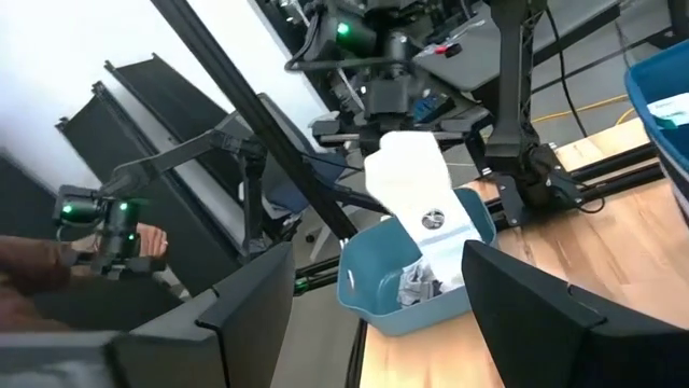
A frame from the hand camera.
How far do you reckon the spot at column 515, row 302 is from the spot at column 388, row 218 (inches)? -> approximately 23 inches
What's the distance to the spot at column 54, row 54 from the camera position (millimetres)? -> approximately 2445 millimetres
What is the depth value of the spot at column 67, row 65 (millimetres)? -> approximately 2485 millimetres
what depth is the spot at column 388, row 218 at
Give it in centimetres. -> approximately 66 centimetres
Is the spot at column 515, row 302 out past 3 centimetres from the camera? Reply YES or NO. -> YES
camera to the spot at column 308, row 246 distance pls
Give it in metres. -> approximately 2.69 metres
